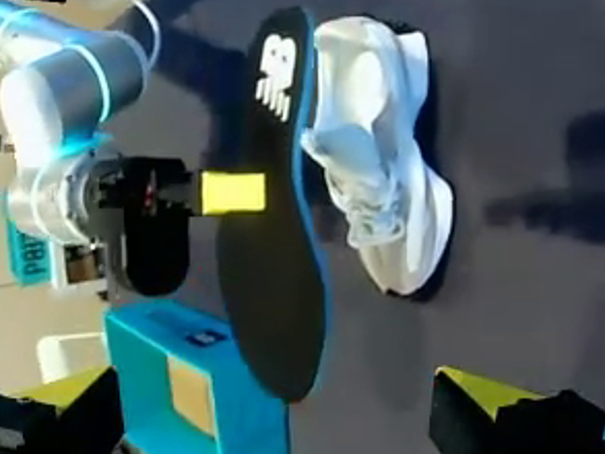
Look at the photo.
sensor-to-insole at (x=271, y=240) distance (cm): 27.2
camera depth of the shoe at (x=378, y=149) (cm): 37.0
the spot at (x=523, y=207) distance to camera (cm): 39.0
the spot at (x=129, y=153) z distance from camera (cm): 90.9
